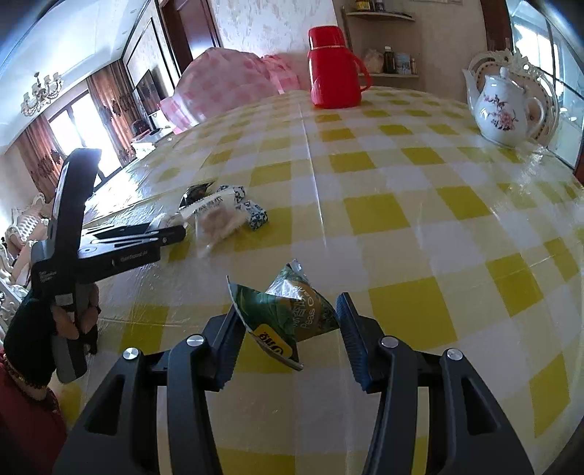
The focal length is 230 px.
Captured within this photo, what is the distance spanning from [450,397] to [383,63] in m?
1.318

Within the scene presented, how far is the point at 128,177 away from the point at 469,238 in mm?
746

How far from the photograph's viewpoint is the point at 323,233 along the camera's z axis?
0.202 m

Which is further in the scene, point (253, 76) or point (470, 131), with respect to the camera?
point (253, 76)

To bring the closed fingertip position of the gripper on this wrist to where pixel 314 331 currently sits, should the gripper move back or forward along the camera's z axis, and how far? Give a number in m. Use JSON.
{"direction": "back", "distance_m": 0.034}

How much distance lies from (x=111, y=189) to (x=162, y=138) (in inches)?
100.82

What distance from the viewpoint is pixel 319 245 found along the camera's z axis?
0.636 feet

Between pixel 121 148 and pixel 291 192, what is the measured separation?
5.401m

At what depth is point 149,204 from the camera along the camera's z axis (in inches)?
12.89

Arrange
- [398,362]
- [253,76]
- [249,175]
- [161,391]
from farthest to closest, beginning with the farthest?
[253,76]
[249,175]
[161,391]
[398,362]

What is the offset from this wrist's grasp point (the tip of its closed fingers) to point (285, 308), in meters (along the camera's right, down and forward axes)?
(-0.004, -0.009, -0.036)

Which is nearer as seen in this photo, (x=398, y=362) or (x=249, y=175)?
(x=398, y=362)

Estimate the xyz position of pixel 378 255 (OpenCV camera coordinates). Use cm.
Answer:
(6.9, 1.0, 17.4)

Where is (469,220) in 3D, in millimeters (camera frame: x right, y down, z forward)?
(179, -23, 176)

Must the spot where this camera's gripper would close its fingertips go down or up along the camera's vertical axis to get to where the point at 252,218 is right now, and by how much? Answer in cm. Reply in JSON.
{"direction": "up", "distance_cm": 6.0}

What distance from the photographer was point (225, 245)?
21.6 centimetres

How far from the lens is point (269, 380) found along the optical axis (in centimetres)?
12.3

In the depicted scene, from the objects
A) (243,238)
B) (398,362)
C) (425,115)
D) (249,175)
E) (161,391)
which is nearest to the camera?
(398,362)

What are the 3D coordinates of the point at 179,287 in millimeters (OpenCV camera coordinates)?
(-108, 42, 190)

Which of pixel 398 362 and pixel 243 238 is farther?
pixel 243 238

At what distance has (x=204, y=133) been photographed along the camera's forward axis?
57.1 cm

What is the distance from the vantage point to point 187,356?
63 millimetres

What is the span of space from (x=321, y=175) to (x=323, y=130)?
17.2 cm

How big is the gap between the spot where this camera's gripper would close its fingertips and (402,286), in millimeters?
82

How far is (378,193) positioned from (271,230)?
4.79 inches

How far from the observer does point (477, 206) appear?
0.607ft

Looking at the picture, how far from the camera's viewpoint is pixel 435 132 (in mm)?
324
